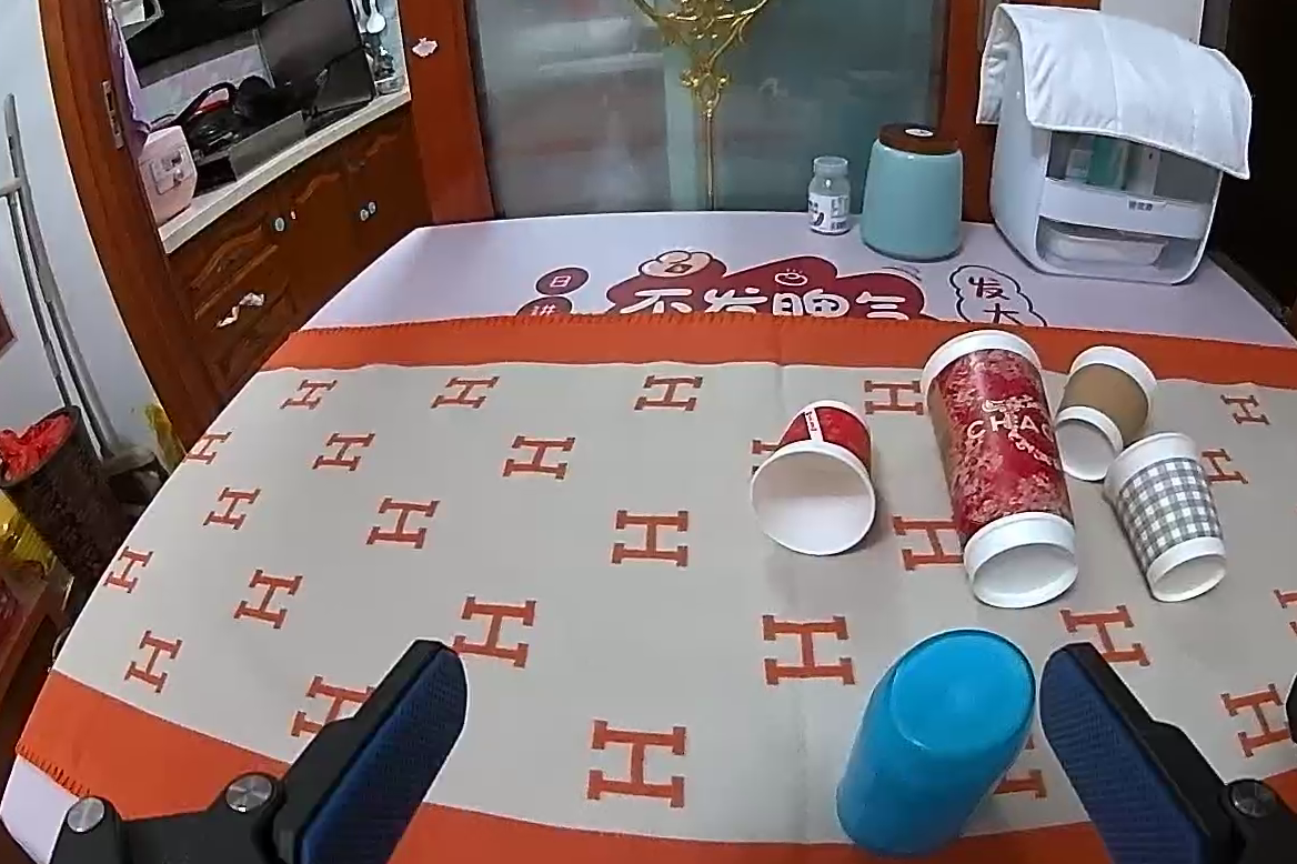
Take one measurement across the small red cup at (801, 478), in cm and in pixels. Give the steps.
Actual span ≈ 6.2 cm
Edges: (753, 478), (871, 478)
Span in the image = 871 - 753 = 118 px
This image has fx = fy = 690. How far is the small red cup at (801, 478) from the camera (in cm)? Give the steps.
Distance = focal length · actual span / span in the image = 690 · 6.2 / 118 = 36.3 cm
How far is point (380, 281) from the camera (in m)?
0.688
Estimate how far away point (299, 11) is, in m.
1.487
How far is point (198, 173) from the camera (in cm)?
113.3
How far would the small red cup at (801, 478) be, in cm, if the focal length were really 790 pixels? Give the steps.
Distance = focal length · actual span / span in the image = 790 · 6.2 / 118 = 41.5 cm
